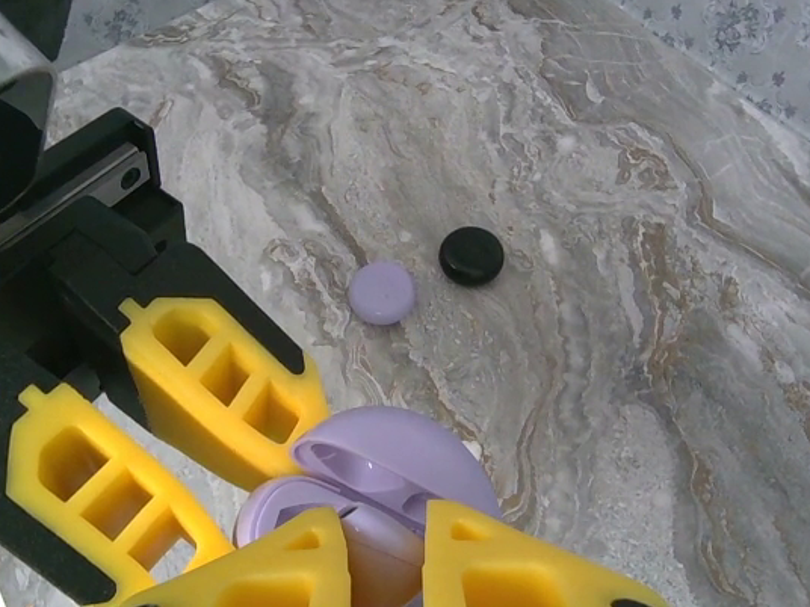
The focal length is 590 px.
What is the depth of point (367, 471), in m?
0.115
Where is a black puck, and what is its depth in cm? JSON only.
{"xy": [470, 255], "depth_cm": 44.5}
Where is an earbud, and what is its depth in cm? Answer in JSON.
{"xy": [384, 556], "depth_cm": 8.2}
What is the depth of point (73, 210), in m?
0.120
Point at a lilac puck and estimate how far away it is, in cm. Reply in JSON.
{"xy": [381, 292], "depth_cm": 43.4}
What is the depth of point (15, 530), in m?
0.097
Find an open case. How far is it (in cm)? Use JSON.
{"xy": [392, 458], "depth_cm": 11.2}
